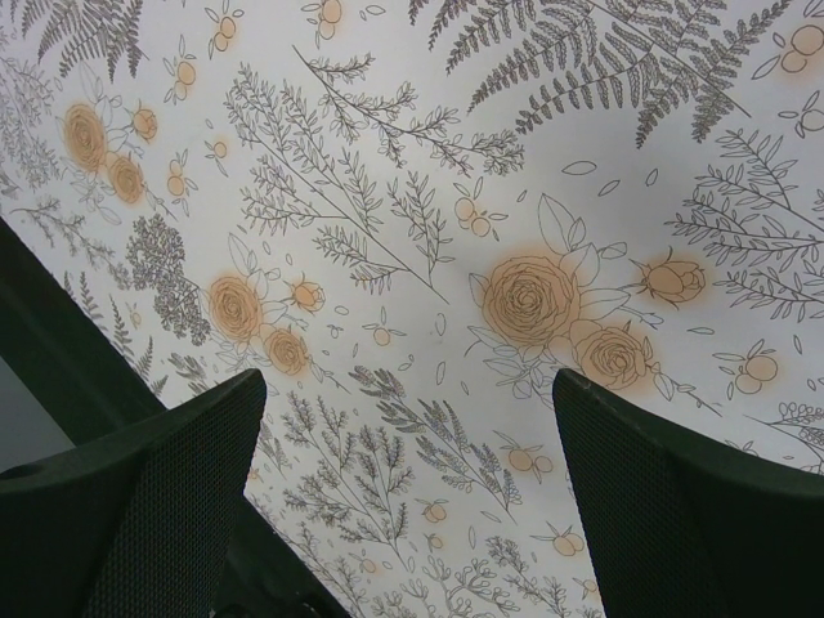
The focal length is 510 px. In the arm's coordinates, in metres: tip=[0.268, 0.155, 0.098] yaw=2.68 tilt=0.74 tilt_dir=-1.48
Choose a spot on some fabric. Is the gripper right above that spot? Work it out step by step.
Fabric: at (413, 206)
Where the gripper would land: (494, 311)
Offset right in the picture ≈ -0.039 m
Offset up in the picture ≈ 0.045 m
Picture right, in the arm's axes = (cos(yaw), sin(yaw)) = (cos(2.68), sin(2.68)) = (-0.895, 0.445)
Picture up, in the arm's axes = (-sin(yaw), cos(yaw)) = (-0.445, -0.895)
Move = offset right × picture right + offset up × picture up = -0.039 × (-0.895, 0.445) + 0.045 × (-0.445, -0.895) = (0.015, -0.058) m
New position = tip + move = (0.268, 0.155) + (0.015, -0.058) = (0.283, 0.097) m
Length of the move = √(0.015² + (-0.058)²) = 0.060 m
Lined up (within 0.02 m)? 0.060 ≥ 0.02, so no
